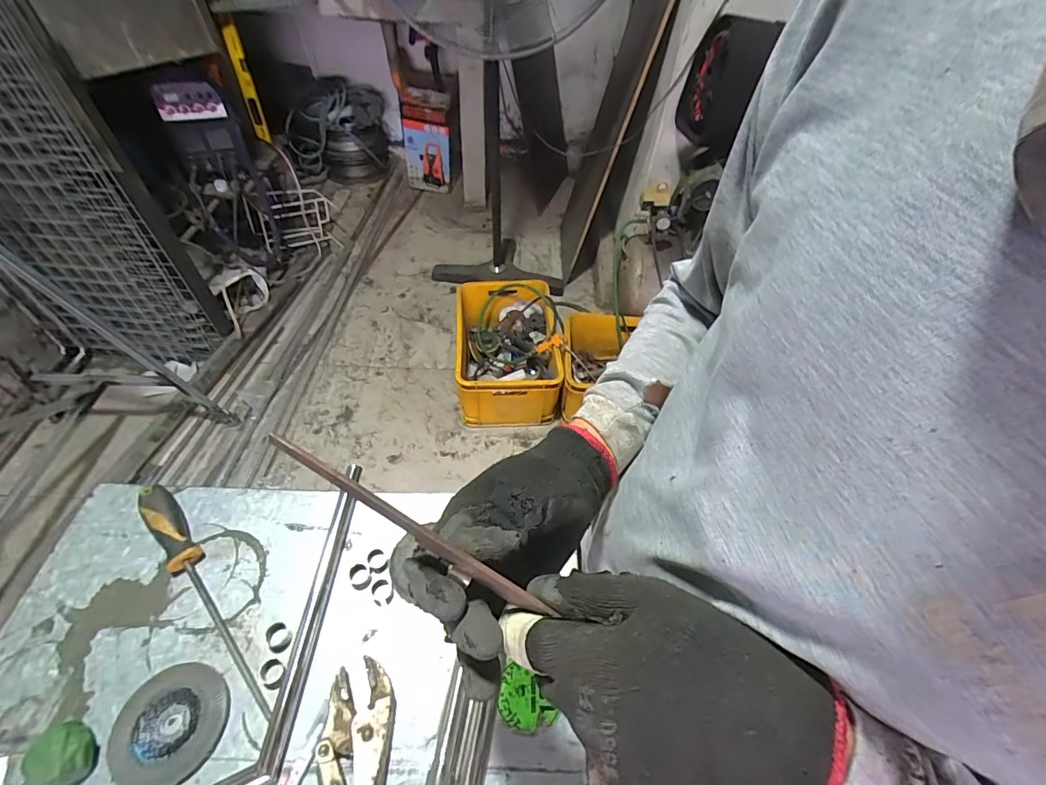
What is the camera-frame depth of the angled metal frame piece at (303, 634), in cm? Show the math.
Edges: (354, 499), (231, 784)
Physical span across the view: about 32.3 cm
Apparent span = sqrt((354 - 231)^2 + (784 - 499)^2) = 310 px
Focal length: about 450 px
Distance from the camera = focal length * physical span / apparent span = 450 * 32.3 / 310 = 46.9 cm
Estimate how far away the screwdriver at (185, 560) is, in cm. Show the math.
Edges: (150, 487), (267, 720)
Physical span across the view: about 27.7 cm
Apparent span = sqrt((267 - 150)^2 + (720 - 487)^2) = 261 px
Distance from the camera = focal length * physical span / apparent span = 450 * 27.7 / 261 = 47.8 cm
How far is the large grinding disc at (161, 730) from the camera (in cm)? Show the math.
Edges: (213, 668), (116, 784)
Physical span across the view: about 14.0 cm
Apparent span = sqrt((213 - 116)^2 + (784 - 668)^2) = 151 px
Distance from the camera = focal length * physical span / apparent span = 450 * 14.0 / 151 = 41.7 cm
